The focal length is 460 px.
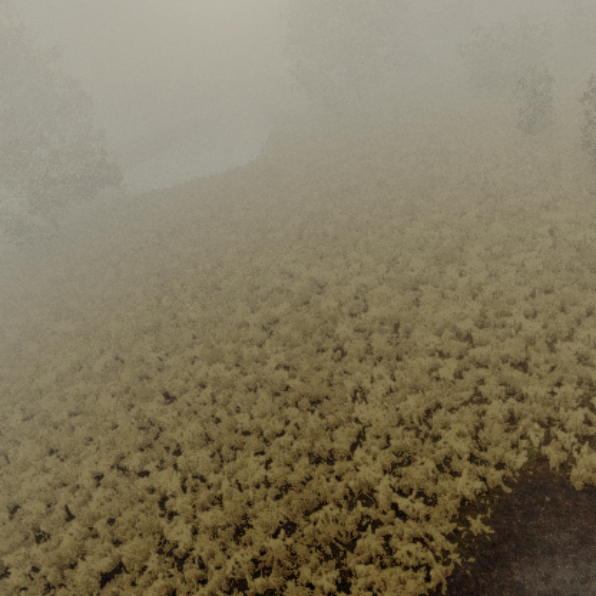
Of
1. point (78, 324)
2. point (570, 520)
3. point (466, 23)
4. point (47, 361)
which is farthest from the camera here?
point (466, 23)

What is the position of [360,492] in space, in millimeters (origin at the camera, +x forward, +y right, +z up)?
(10191, 1394, -4341)

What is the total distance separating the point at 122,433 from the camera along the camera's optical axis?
45.0 ft

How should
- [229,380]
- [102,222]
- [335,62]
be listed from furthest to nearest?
[335,62]
[102,222]
[229,380]

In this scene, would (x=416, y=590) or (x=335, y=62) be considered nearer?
(x=416, y=590)

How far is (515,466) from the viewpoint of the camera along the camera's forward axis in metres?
9.39

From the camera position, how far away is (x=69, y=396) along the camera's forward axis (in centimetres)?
1651

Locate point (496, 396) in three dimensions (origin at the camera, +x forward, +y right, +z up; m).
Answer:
(11.37, 4.93, -2.44)

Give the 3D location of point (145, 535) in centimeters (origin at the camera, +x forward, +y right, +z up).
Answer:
(1037, -347, -541)

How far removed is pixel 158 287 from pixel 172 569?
15.3 m

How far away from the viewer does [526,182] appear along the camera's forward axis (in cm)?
2044

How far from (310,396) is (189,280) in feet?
33.3

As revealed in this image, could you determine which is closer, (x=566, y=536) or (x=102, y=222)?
(x=566, y=536)

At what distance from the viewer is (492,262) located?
51.8 feet

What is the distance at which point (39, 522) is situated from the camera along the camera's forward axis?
11951 mm

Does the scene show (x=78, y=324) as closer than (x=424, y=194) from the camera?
Yes

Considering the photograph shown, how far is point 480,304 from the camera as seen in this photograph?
14.1m
